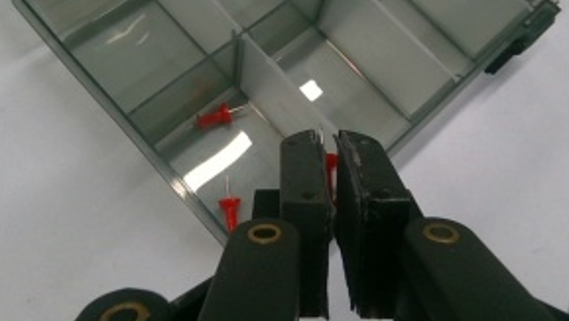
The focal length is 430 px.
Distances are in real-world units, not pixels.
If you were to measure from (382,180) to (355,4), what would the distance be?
4.32 inches

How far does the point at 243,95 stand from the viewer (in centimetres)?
18.4

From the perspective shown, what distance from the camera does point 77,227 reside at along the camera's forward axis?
0.163 metres

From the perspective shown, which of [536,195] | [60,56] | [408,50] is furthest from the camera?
[536,195]

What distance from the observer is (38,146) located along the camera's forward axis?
16.9cm

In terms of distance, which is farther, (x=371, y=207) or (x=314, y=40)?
(x=314, y=40)

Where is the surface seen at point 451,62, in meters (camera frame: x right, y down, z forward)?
(0.081, -0.048, 0.206)

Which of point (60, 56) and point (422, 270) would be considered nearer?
point (422, 270)

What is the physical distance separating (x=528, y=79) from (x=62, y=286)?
0.748 feet

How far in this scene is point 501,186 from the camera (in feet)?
0.635

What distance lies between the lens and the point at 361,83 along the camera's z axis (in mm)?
195

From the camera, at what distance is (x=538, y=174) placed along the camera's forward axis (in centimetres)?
19.8

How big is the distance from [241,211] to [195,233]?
20 millimetres

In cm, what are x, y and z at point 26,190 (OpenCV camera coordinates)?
(-10.0, 1.1, 16.4)

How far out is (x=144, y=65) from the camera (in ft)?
0.601

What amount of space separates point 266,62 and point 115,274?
97 millimetres

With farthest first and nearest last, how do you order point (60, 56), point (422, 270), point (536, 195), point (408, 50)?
point (536, 195) > point (408, 50) > point (60, 56) > point (422, 270)

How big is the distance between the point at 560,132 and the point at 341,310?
13.8 centimetres

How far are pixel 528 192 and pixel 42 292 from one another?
20.7cm

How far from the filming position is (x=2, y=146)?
0.167m

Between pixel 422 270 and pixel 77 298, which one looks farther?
pixel 77 298

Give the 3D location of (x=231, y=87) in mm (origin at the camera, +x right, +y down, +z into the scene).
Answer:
(-23, -31, 184)

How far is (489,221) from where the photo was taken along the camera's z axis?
18.8cm
